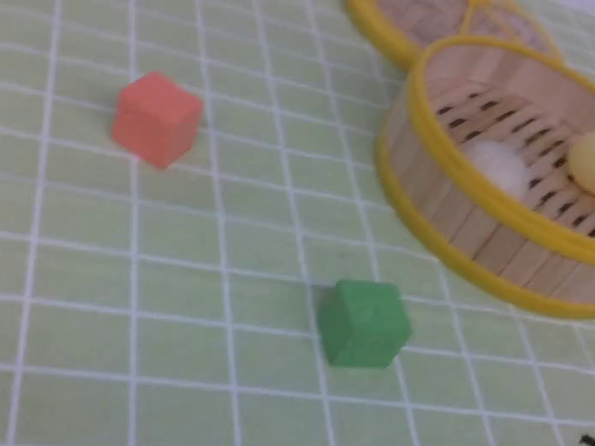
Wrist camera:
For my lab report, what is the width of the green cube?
52 millimeters.

